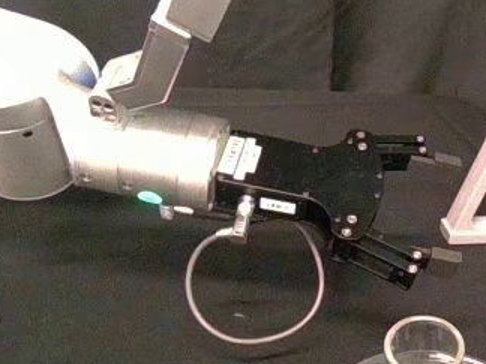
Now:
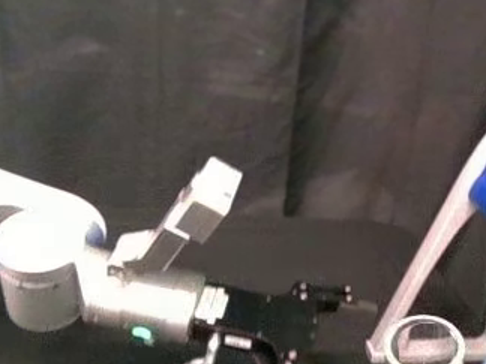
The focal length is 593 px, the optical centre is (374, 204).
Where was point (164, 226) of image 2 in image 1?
[153, 21]
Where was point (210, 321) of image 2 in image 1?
[238, 176]
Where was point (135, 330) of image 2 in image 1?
[142, 194]
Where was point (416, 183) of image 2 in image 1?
[485, 46]
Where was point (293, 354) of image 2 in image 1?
[352, 218]
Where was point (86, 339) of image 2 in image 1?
[101, 225]
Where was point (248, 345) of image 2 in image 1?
[291, 210]
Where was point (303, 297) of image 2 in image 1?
[362, 147]
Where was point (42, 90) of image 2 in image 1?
out of view
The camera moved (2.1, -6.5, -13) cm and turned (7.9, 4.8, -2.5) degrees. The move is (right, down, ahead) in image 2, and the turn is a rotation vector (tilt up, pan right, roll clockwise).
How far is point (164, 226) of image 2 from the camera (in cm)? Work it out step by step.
In image 1: (153, 21)
Lens distortion: small
With the camera's turn undone = (153, 21) rotated by (-7.9, -4.8, 2.5) degrees = (110, 92)
Shift in y = 92 - 226 = -134 px
Pixels from centre = 92 - 204 = -112 px
Depth = (focal length * move down - pixels from centre * move ahead) / shift = (593 * (-6.5) - (-112) * (-13)) / (-134) = (-3854.5 - 1456) / (-134) = -5310.5 / (-134) = 39.6 cm
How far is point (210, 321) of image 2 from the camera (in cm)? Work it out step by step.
In image 1: (238, 176)
Lens distortion: small
With the camera's turn undone = (238, 176) rotated by (-7.9, -4.8, 2.5) degrees = (184, 251)
Shift in y = 251 - 321 = -70 px
Pixels from centre = 251 - 204 = 47 px
Depth = (focal length * move down - pixels from centre * move ahead) / shift = (593 * (-6.5) - 47 * (-13)) / (-70) = (-3854.5 - (-611)) / (-70) = -3243.5 / (-70) = 46.3 cm
